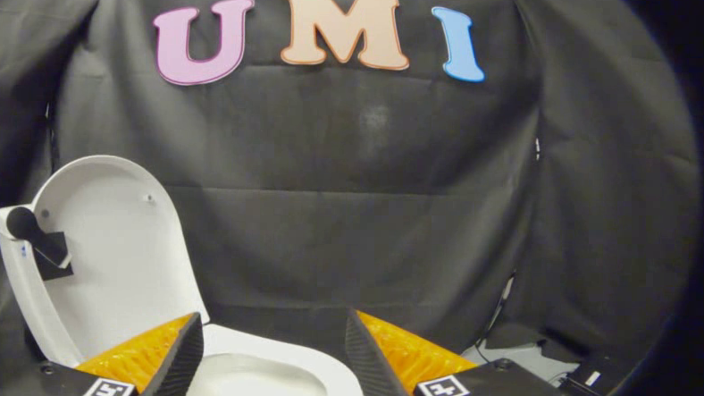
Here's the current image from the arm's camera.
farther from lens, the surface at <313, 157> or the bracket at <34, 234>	the surface at <313, 157>
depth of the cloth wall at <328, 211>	29.5 in
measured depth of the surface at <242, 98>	26.1 in
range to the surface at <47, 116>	18.9 in
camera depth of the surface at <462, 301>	34.2 in
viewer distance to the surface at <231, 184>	27.1 in
